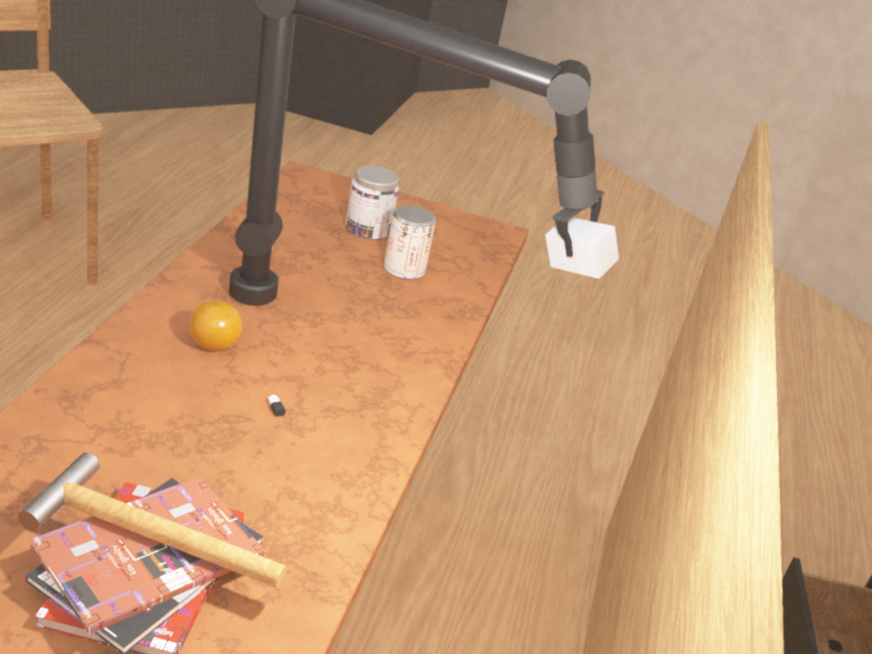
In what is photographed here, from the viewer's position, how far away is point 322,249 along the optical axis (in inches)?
70.66

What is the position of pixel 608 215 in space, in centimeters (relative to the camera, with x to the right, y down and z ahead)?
(64.5, -41.7, 381.4)

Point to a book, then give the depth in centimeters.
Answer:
(135, 563), 107.4 centimeters

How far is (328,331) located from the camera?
1.58 metres

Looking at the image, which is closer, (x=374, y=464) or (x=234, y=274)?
(x=374, y=464)

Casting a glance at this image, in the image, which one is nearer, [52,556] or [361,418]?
[52,556]

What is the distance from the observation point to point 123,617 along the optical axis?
3.355 ft

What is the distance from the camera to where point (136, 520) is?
3.595ft

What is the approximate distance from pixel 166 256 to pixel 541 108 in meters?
2.14

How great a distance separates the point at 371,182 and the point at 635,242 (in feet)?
6.68

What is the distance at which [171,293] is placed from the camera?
1587 mm

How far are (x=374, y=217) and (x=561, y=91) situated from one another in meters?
0.56

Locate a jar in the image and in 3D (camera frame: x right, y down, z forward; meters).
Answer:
(371, 203), at (-0.114, -0.220, 1.810)

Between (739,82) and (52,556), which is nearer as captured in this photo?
(52,556)

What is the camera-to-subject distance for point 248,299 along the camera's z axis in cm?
158.9

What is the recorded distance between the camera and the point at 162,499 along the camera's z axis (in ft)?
3.81

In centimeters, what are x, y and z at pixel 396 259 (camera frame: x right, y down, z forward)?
(-6.7, -11.6, 173.8)

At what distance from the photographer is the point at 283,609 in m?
1.10

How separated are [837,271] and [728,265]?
2.12 metres
